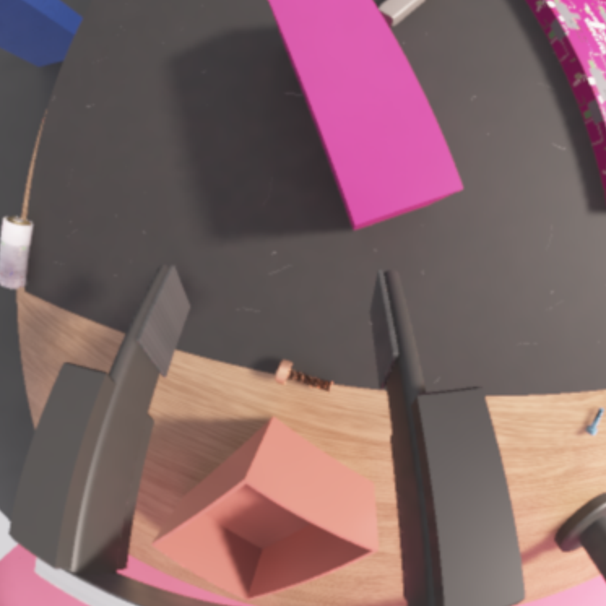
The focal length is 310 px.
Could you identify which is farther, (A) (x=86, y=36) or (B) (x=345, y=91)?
(A) (x=86, y=36)

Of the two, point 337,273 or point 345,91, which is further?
point 337,273

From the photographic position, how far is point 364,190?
11.0cm

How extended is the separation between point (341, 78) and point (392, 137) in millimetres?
34

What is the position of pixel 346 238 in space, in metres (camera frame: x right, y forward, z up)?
(0.025, 0.175, 0.037)

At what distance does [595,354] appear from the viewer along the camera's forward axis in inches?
6.40

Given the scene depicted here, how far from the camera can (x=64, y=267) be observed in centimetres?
21.5

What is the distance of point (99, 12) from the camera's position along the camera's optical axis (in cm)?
16.4

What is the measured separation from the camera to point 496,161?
5.92 inches

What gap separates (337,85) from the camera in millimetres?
103

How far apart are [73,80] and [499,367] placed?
43.3 centimetres

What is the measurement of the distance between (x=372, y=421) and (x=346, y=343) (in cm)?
6.0

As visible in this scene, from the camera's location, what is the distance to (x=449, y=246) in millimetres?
166

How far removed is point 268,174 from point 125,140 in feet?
0.403

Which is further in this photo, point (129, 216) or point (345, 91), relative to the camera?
point (129, 216)

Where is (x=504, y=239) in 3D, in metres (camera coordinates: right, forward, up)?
(0.124, 0.160, 0.035)

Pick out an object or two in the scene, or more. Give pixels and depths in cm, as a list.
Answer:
- block [361, 95]: 10.2 cm
- battery [13, 252]: 19.6 cm
- bolt [291, 374]: 18.6 cm
- bin [265, 532]: 23.3 cm
- plug [405, 0]: 12.3 cm

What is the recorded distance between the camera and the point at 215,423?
216 millimetres
